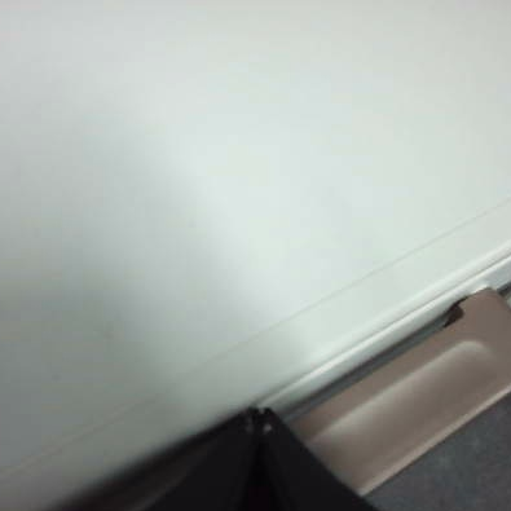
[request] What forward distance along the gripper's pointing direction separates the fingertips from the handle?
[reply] 2.7 cm
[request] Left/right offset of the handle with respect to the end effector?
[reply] Right: 4.1 cm
